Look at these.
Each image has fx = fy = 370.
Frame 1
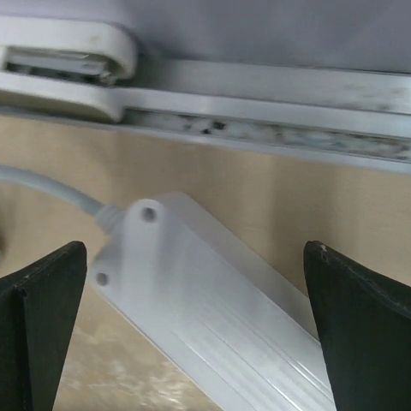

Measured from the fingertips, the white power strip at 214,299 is 2.1 centimetres away.
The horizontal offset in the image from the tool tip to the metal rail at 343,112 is 6.3 centimetres to the right.
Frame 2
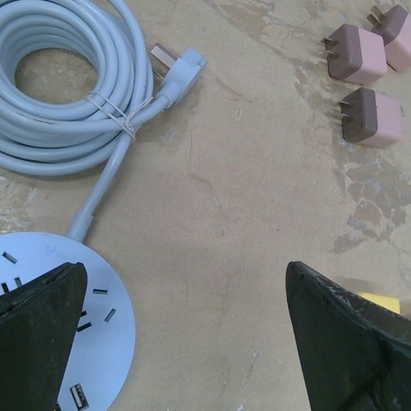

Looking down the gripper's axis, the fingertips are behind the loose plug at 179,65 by 14.4 centimetres.
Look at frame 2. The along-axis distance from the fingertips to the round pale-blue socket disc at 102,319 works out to 0.6 centimetres.
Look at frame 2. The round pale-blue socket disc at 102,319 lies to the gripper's left.
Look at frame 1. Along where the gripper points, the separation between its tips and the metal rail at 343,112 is 4.9 centimetres.
